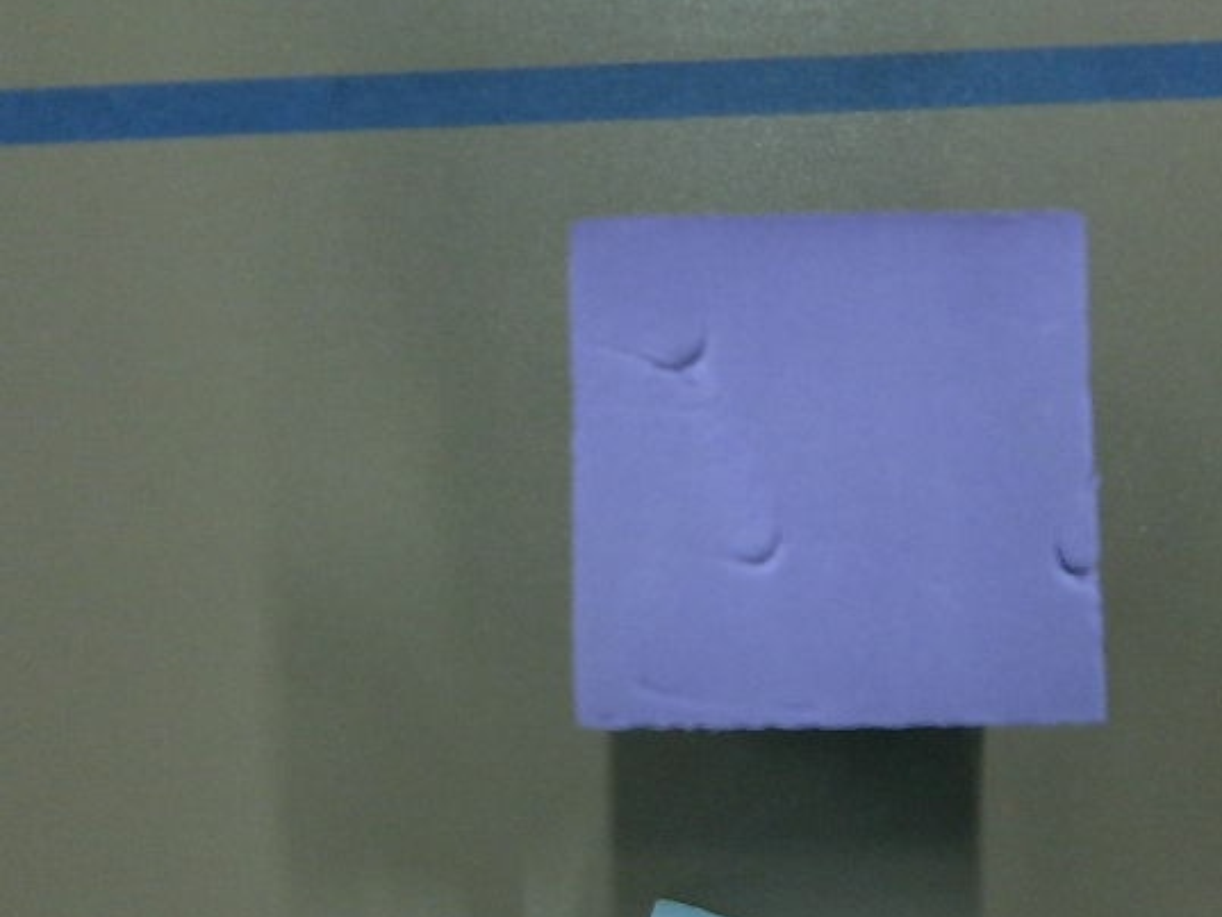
If the purple block at x=836, y=492 were pushed directly away from the centre of the photo, which way would it move in the image, left or right? Answer in JSON.
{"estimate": "right"}
To look directly at the purple block at x=836, y=492, should a person sharing the camera's viewpoint turn left or right? Answer in JSON.
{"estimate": "right"}
